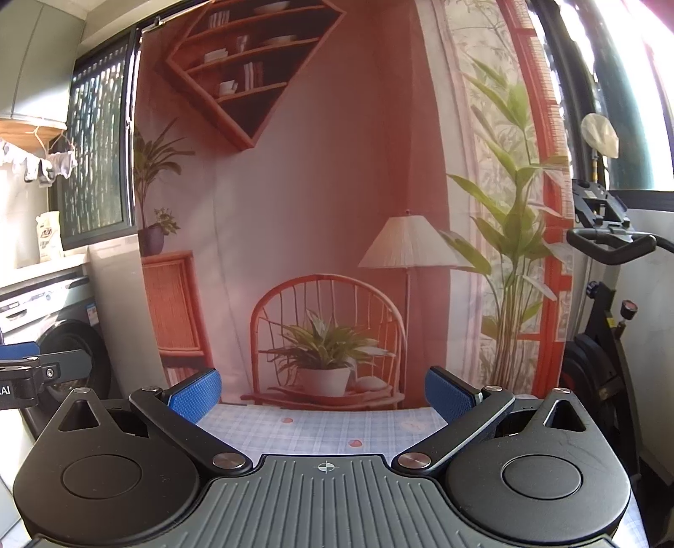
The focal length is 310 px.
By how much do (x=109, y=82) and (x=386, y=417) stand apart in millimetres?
2234

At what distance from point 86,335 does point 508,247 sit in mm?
1685

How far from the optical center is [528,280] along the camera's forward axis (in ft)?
2.28

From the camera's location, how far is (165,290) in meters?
0.83

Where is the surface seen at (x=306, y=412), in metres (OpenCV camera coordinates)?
(-0.041, 0.290, 0.736)

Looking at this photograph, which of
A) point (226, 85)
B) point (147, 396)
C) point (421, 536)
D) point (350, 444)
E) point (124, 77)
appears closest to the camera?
point (421, 536)

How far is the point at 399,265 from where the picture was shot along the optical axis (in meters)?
0.73

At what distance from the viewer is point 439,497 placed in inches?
1.79

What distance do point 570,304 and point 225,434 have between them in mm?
968

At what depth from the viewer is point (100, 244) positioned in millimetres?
1253

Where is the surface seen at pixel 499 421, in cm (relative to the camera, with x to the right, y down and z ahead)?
(4.8, 3.4, 7.1)

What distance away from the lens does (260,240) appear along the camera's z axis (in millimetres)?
761

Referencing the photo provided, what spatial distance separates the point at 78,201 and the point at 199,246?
1.48 meters

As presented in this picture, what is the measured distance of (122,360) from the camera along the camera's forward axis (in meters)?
1.39

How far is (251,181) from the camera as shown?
0.73 metres

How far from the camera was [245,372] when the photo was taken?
0.86 metres

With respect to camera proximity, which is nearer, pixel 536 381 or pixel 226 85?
pixel 226 85

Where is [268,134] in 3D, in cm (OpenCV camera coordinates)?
(-13.4, -39.0, 69.4)

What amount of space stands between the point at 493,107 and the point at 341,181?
17.50 inches

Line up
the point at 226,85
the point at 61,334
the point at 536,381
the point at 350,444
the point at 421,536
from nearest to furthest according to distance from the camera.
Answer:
the point at 421,536, the point at 350,444, the point at 226,85, the point at 536,381, the point at 61,334

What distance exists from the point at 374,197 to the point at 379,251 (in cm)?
12.7

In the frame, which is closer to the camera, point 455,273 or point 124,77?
point 455,273

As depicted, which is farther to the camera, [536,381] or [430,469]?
[536,381]
